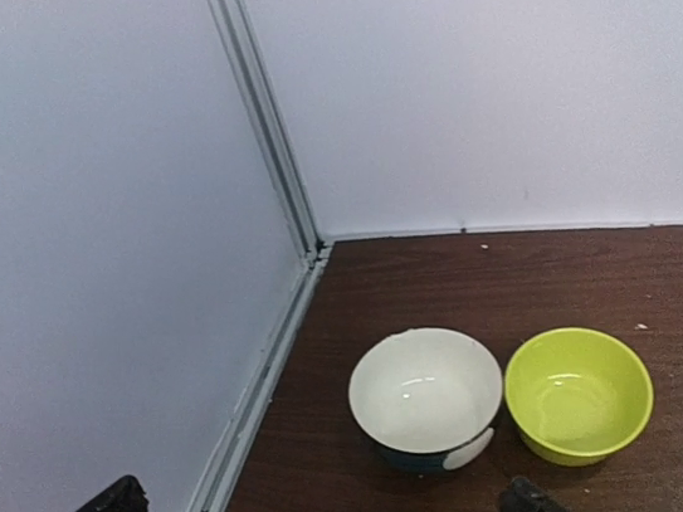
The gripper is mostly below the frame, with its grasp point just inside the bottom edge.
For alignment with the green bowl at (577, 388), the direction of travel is right.
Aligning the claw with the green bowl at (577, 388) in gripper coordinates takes 21 cm to the right and 11 cm down.
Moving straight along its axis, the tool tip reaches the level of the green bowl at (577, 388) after 17 cm.
